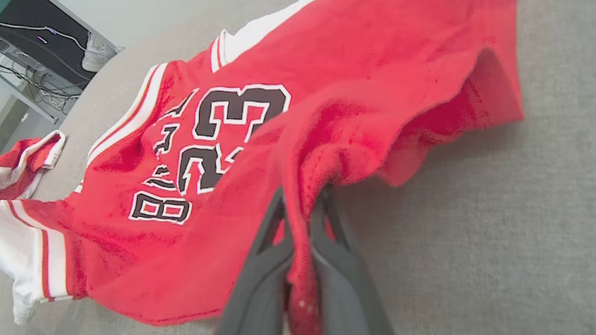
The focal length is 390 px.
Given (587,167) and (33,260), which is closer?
(587,167)

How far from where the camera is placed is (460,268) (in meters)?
0.164

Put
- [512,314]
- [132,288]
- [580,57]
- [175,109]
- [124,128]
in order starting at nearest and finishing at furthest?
1. [512,314]
2. [580,57]
3. [132,288]
4. [175,109]
5. [124,128]

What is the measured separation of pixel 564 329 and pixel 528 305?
13 millimetres

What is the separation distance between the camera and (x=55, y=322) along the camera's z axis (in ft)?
1.137

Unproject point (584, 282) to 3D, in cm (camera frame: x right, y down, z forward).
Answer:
(10.5, 4.2, 13.8)

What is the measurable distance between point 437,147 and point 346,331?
0.500ft

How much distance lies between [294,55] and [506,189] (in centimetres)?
14.5

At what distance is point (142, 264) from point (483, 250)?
214mm

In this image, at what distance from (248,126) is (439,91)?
0.137 metres

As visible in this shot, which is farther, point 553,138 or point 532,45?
point 532,45

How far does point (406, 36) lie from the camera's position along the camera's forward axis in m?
0.213

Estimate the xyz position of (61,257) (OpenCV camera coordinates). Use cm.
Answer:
(-16.1, 6.1, 26.2)

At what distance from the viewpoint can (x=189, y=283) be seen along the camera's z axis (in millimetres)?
219

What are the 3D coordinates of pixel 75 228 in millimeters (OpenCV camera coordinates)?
(-178, 49, 309)

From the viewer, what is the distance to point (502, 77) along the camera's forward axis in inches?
6.84

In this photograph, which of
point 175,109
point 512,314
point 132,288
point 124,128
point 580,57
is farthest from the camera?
point 124,128

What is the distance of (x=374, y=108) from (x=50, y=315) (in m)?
0.375

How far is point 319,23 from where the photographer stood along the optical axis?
0.779 ft

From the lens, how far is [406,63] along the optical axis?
208 mm

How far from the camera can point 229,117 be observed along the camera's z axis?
0.263 meters

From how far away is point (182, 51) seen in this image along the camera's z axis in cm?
48.9

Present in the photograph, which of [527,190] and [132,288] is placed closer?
[527,190]
